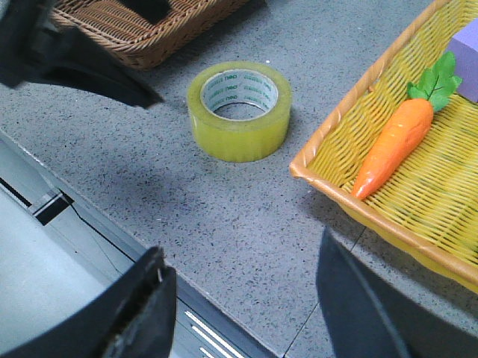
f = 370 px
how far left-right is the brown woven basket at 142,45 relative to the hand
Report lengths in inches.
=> 4.3 in to the left.
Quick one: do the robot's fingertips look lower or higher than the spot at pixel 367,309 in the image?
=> Higher.
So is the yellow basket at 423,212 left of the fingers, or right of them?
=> Right.
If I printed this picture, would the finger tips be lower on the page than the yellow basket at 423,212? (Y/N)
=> Y.
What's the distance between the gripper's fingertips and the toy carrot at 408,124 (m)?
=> Around 0.306 m.
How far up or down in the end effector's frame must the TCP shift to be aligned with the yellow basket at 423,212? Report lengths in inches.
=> 3.4 in down.
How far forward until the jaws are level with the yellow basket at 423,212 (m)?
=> Around 0.212 m.
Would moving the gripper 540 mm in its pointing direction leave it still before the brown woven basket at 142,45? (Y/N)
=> N.
